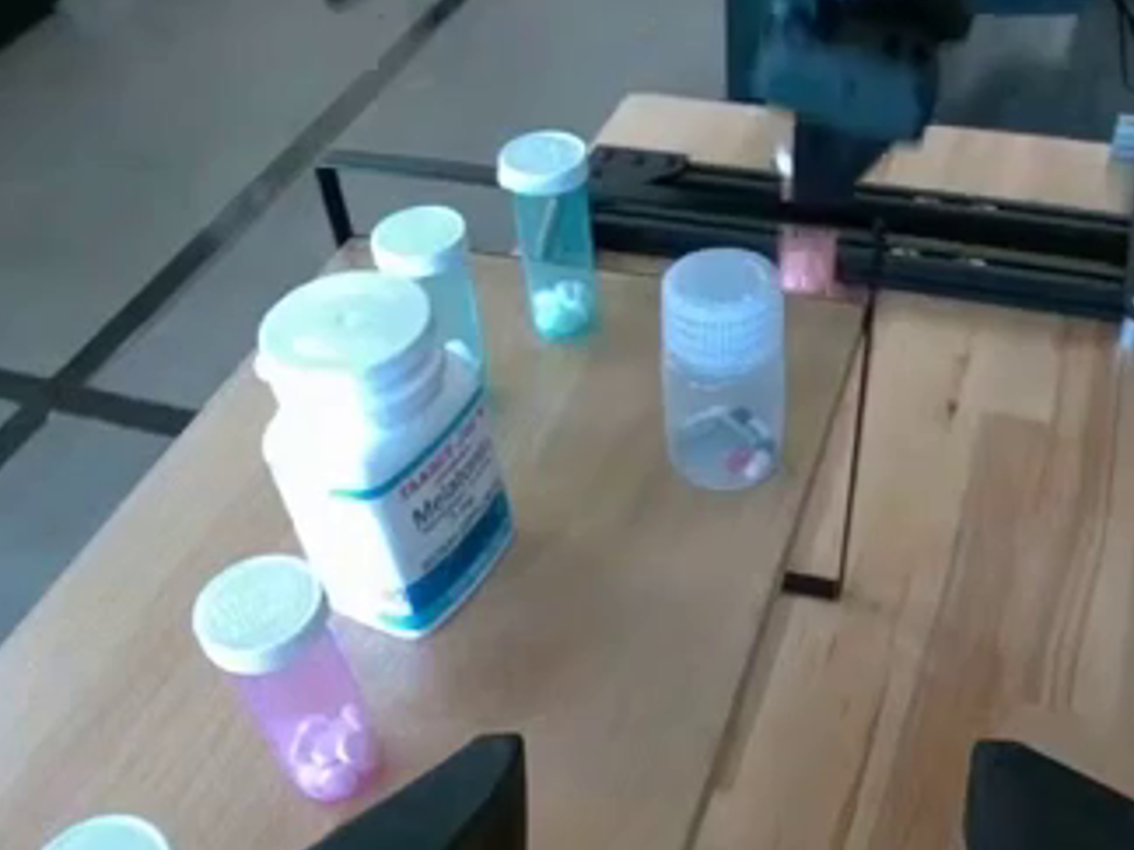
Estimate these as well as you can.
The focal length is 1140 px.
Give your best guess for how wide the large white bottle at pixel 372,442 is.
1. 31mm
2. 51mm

2. 51mm

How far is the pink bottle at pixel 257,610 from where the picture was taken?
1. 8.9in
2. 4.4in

1. 8.9in

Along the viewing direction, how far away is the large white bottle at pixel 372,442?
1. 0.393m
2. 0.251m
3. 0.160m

2. 0.251m

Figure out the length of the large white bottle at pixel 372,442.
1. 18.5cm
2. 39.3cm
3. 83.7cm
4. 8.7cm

4. 8.7cm

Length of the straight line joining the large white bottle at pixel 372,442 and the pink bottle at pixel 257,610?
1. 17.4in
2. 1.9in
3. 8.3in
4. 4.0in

2. 1.9in

